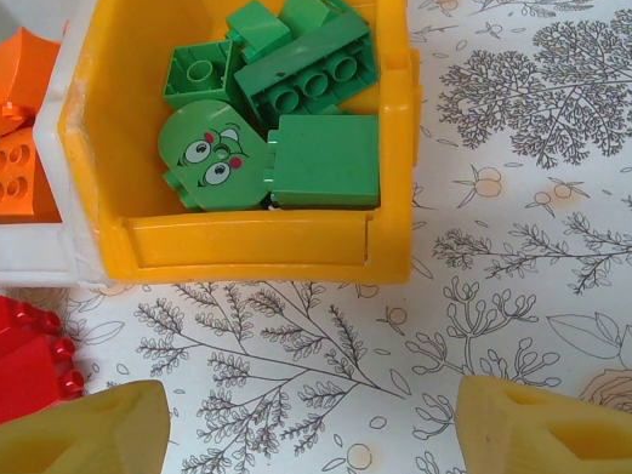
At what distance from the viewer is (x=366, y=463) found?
17.6cm

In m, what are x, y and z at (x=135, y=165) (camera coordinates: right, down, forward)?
(-0.074, -0.029, 0.191)

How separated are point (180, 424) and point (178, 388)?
14mm

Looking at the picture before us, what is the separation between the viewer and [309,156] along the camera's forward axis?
6.82 inches

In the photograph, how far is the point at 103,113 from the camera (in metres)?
0.17

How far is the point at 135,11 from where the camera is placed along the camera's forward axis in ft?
0.65

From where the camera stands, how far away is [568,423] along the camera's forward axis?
7.2 centimetres

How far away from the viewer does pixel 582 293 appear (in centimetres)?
18.6

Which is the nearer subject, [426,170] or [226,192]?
[226,192]

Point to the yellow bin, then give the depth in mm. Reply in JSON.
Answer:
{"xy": [243, 250], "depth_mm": 175}

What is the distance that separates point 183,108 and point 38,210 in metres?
0.08

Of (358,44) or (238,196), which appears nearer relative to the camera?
(238,196)

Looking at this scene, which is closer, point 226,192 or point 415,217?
point 226,192

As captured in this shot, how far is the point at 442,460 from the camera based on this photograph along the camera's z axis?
17.3 cm

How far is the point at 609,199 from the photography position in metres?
0.20

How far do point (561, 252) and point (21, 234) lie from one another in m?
0.22

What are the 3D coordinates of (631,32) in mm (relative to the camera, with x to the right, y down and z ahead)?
(154, -100, 227)
